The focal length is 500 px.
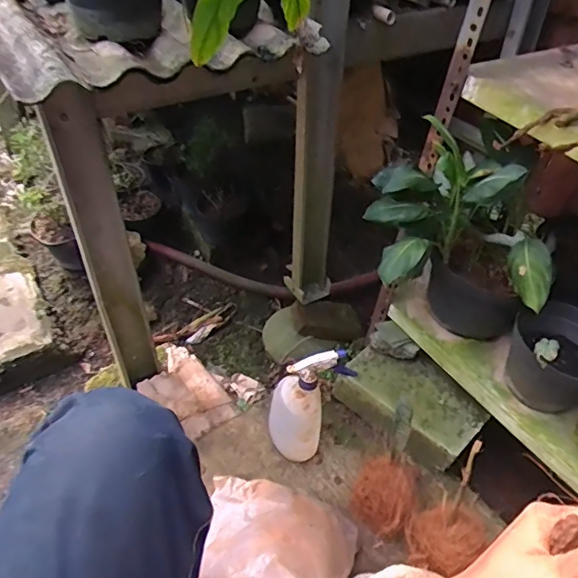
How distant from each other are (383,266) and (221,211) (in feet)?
2.143

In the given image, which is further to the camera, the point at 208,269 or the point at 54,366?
the point at 208,269

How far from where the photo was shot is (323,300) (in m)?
1.161

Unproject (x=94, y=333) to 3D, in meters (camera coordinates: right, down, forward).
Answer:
(-0.440, 0.101, 1.140)

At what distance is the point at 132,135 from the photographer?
66.42 inches

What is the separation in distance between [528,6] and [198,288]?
37.58 inches

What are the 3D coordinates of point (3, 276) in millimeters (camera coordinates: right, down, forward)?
(-663, -29, 1168)

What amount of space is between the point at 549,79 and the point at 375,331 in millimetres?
532

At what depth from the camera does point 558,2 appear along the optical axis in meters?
1.087

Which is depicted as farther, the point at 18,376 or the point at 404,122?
the point at 404,122

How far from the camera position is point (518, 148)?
0.801m

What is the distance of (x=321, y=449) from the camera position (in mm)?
940

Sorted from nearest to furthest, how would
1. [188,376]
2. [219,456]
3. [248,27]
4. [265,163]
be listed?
[248,27] → [219,456] → [188,376] → [265,163]

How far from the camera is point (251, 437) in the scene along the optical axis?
936mm

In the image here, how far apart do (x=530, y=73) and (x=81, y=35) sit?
0.654 meters

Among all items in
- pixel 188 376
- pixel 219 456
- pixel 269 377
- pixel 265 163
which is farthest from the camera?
pixel 265 163

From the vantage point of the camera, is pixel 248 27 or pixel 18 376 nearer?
pixel 248 27

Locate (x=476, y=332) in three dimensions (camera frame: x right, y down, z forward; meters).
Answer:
(0.356, 0.082, 0.957)

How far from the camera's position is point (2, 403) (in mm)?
988

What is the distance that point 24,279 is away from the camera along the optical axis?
3.810 feet

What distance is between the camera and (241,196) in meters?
1.327

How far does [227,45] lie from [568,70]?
535mm

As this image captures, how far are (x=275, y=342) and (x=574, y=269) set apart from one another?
636mm
